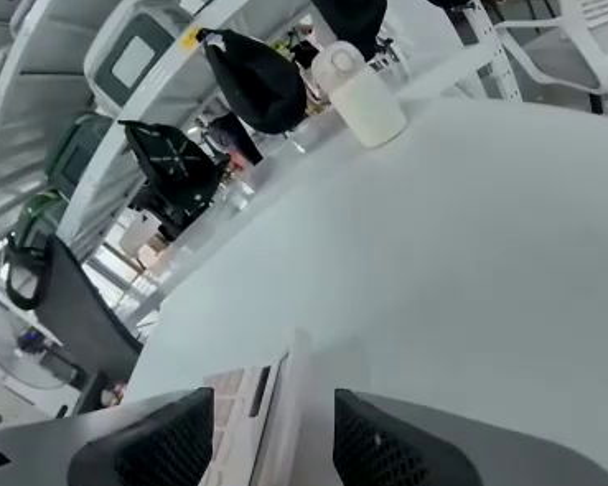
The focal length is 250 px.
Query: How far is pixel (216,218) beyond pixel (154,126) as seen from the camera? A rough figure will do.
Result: Around 15 inches
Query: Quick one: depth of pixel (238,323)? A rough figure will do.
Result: Around 9 inches
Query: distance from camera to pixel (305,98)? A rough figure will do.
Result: Around 20 inches
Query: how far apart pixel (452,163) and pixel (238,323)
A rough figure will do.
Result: Around 10 inches
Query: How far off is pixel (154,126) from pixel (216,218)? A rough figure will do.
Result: Around 17 inches
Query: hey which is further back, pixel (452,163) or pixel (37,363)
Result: Pixel (37,363)
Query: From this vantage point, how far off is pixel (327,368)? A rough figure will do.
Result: Around 5 inches
